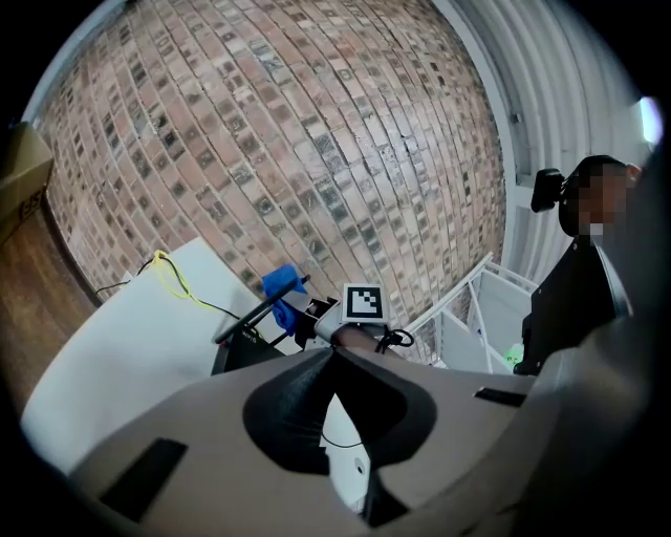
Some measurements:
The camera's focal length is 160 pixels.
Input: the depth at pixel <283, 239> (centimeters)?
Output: Approx. 49.1 centimeters.
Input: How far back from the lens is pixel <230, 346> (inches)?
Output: Approx. 9.7 inches.
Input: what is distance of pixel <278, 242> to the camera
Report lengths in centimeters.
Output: Approx. 49.0 centimeters.
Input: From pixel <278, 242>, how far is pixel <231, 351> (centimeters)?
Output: Approx. 34.2 centimeters.
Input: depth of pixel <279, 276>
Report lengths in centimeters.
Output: Approx. 31.5 centimeters.
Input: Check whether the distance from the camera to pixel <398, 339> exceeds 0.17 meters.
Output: Yes.
